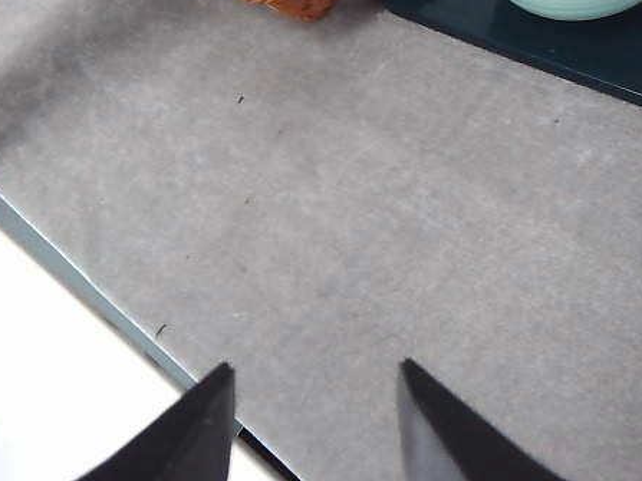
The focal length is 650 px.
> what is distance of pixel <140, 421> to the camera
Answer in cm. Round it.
36cm
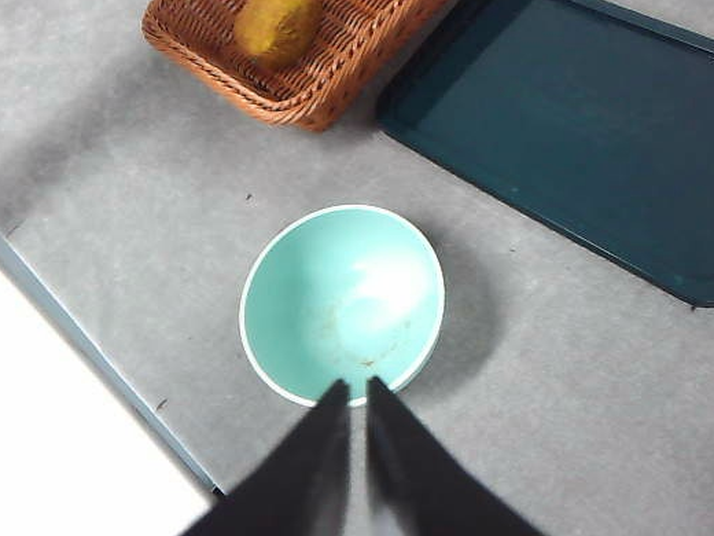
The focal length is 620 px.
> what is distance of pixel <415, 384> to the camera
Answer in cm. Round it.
37cm
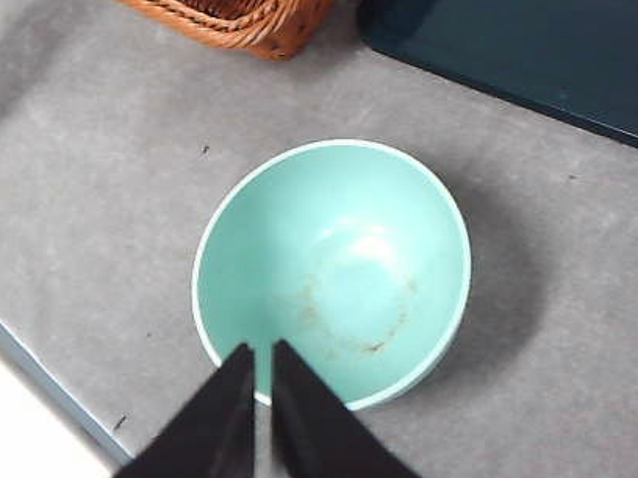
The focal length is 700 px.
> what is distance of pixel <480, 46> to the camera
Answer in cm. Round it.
37cm
